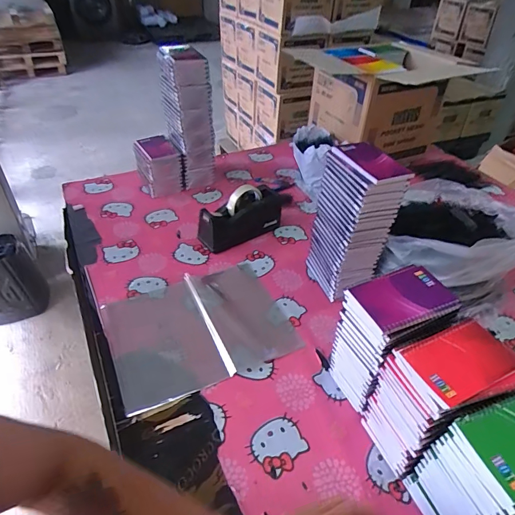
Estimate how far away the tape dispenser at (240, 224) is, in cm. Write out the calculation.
Edges: (197, 236), (282, 202)
Actual size ≈ 22.0 cm
Size in pixels = √((282 − 197)² + (236 − 202)²) = 92 px
Focal length ≈ 390 px
Distance from the camera = focal length × actual size ÷ size in pixels = 390 × 22.0 ÷ 92 = 93.3 cm
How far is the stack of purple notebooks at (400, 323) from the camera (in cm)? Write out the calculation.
Edges: (330, 375), (432, 275)
Actual size ≈ 21.7 cm
Size in pixels = √((432 − 330)² + (375 − 275)²) = 143 px
Distance from the camera = focal length × actual size ÷ size in pixels = 390 × 21.7 ÷ 143 = 59.2 cm
